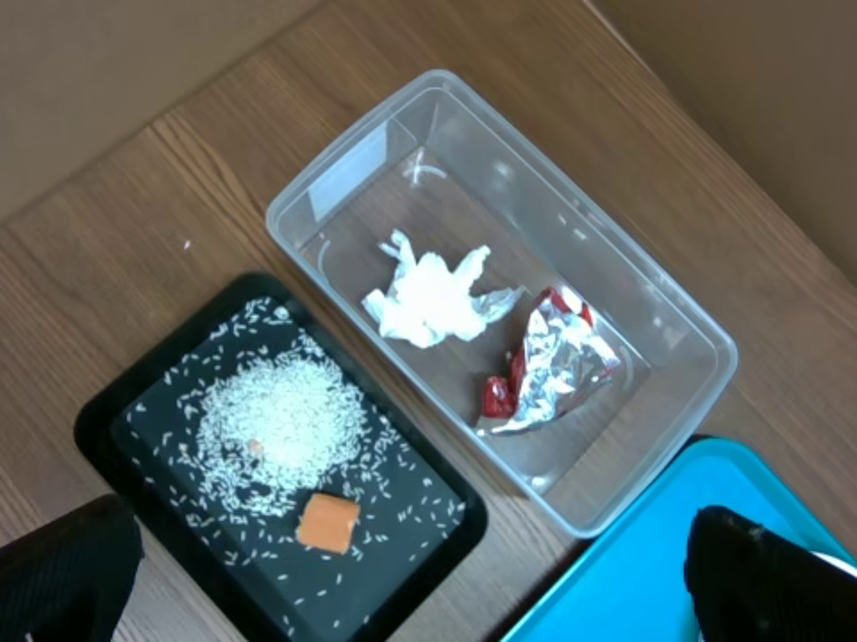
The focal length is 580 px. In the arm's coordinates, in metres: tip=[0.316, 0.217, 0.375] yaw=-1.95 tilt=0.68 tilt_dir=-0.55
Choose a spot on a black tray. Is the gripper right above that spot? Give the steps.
Black tray: pixel (379, 580)
Spot straight below the gripper: (347, 461)
Error right in the picture ~ 0.028 m
Error up in the picture ~ -0.091 m
Picture right, in the arm's axes = (cos(yaw), sin(yaw)) = (cos(-1.95), sin(-1.95)) = (-0.370, -0.929)
Picture up, in the arm's axes = (-sin(yaw), cos(yaw)) = (0.929, -0.370)
Move = error right * picture right + error up * picture up = 0.028 * (-0.370, -0.929) + (-0.091) * (0.929, -0.370) = (-0.095, 0.008) m
Goal = tip + move = (0.316, 0.217) + (-0.095, 0.008) = (0.221, 0.225) m
Length of the move = sqrt((-0.095)**2 + 0.008**2) = 0.095 m
Lined up (within 0.02 m)? 0.095 >= 0.02, so no
